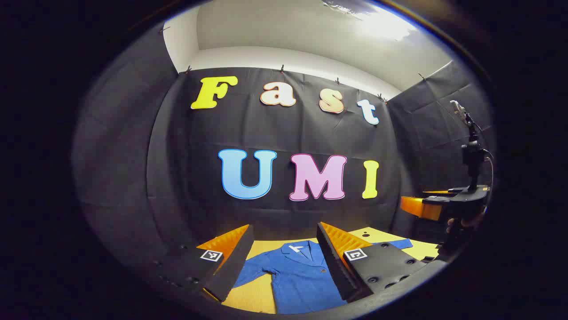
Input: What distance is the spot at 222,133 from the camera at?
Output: 70.2 centimetres
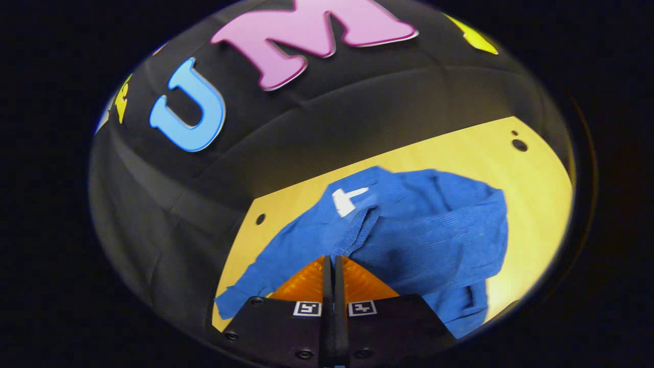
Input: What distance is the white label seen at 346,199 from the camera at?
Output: 38.4 centimetres
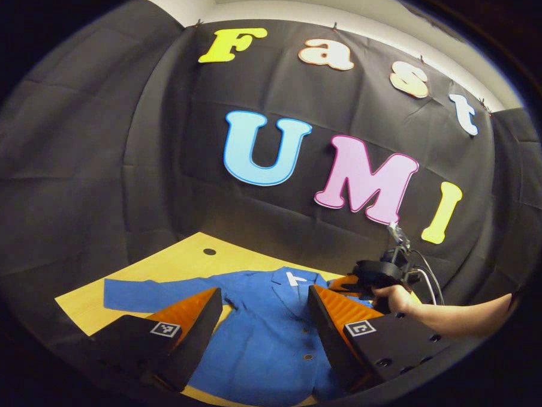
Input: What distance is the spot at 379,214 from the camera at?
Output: 58.5 centimetres
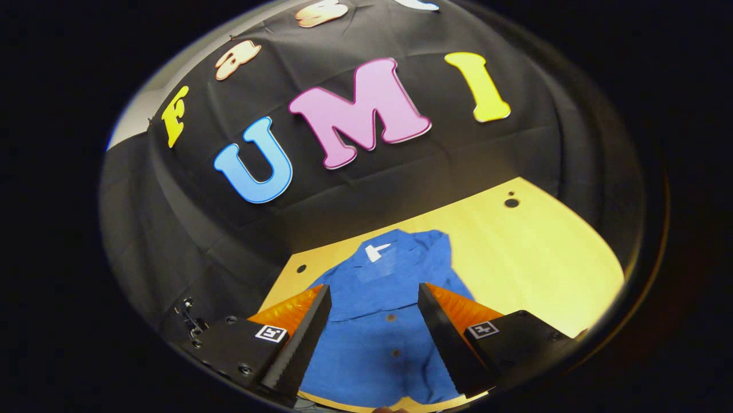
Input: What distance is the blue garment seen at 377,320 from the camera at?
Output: 34.9 centimetres
